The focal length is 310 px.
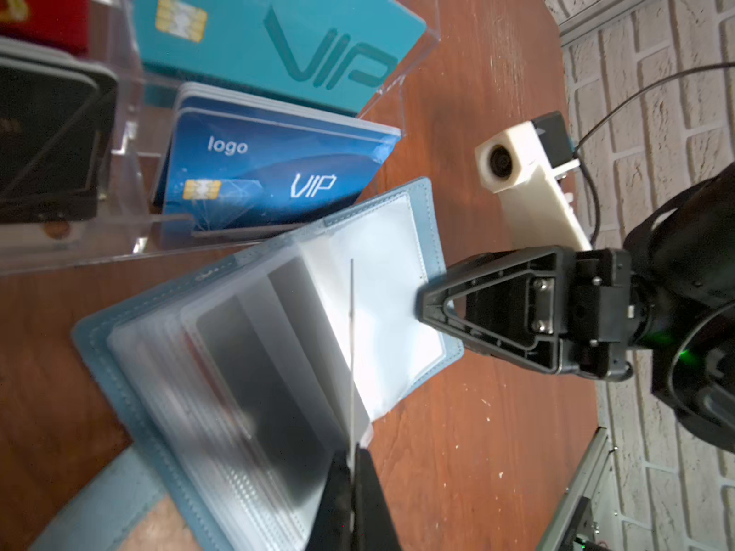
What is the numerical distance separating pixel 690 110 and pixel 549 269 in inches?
24.56

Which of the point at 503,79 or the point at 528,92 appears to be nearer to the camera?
the point at 503,79

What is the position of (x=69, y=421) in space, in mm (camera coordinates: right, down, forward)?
(-92, 42, 89)

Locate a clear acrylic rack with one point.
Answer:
(130,95)

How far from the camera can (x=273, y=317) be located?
4.41 inches

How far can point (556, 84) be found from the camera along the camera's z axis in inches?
22.93

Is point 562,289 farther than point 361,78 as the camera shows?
Yes

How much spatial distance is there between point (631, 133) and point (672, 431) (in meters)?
0.514

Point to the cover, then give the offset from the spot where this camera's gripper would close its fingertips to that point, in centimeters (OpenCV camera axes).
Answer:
(110, 343), offset (-7.1, -3.5, -0.4)

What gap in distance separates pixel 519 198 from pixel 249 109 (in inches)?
7.34

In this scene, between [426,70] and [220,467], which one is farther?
[426,70]

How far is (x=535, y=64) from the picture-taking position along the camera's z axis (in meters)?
0.497

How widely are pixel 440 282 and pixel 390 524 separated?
0.119m

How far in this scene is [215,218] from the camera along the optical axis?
112 millimetres

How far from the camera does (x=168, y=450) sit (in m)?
0.098

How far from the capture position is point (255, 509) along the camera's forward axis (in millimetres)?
103

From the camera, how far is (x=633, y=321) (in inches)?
7.67

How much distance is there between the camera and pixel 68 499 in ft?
0.284

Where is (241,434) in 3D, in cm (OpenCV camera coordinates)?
(-4.1, 4.8, 9.7)
